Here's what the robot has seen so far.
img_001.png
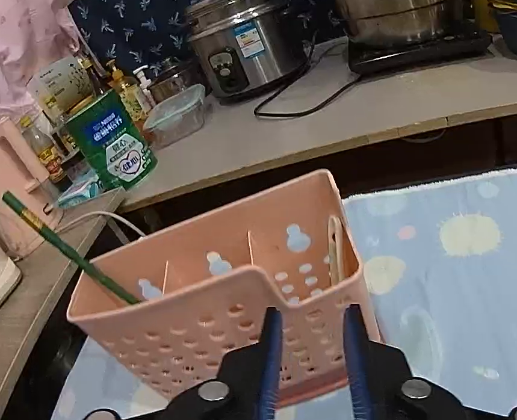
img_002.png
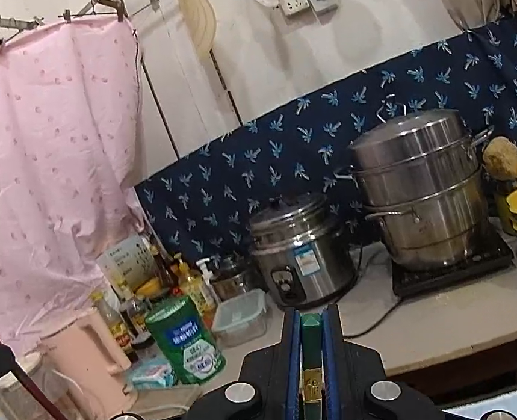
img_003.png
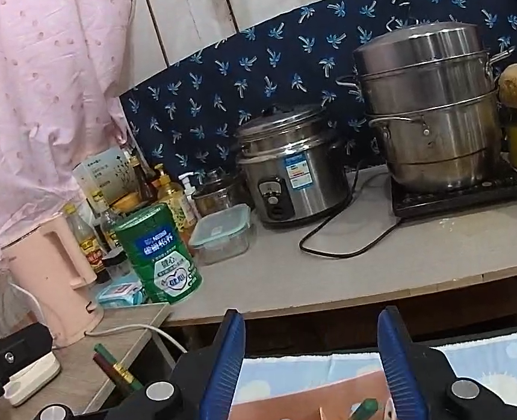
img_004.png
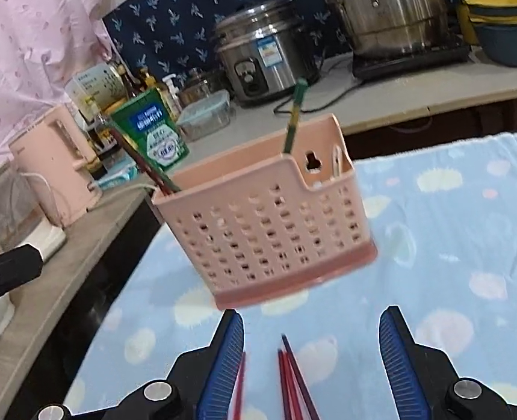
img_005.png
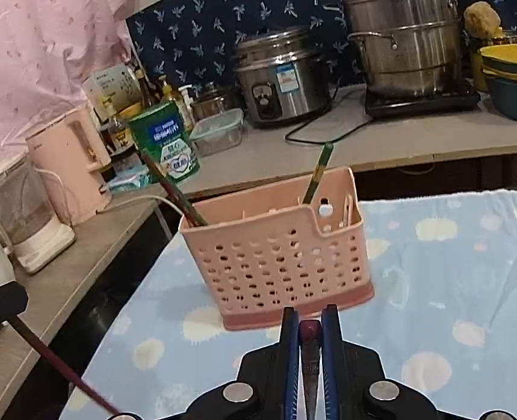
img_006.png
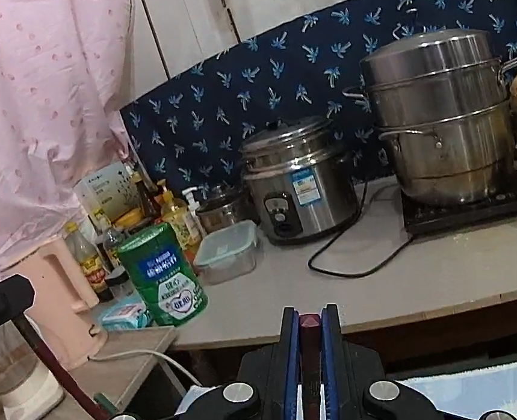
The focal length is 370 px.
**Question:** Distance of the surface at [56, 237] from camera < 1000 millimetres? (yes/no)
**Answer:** yes

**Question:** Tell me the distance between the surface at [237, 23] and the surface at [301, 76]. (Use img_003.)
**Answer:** 320 millimetres

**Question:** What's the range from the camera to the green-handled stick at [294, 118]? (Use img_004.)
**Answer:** 285 millimetres

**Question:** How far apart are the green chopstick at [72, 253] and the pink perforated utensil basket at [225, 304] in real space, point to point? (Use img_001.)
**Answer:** 127 millimetres

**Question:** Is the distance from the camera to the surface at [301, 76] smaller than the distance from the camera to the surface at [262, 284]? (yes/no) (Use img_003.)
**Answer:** no

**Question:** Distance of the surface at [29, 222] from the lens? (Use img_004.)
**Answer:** 723 millimetres

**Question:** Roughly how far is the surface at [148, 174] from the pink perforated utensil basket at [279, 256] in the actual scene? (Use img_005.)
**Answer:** 636 millimetres

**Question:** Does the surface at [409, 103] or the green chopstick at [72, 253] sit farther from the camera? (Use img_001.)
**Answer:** the surface at [409, 103]

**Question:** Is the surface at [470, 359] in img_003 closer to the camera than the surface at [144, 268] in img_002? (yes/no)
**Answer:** yes

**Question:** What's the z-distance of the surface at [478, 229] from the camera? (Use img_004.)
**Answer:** 338 millimetres

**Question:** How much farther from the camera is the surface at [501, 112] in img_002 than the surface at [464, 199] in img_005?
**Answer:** 349 millimetres

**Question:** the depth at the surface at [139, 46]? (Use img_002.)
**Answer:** 1332 millimetres

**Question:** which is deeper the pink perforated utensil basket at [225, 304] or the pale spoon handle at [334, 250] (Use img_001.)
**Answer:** the pale spoon handle

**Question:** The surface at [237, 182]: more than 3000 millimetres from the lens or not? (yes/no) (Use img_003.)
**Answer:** no

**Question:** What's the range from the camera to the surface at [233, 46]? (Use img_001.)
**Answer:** 748 millimetres

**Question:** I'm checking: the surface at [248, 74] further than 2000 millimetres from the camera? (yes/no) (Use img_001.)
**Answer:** no

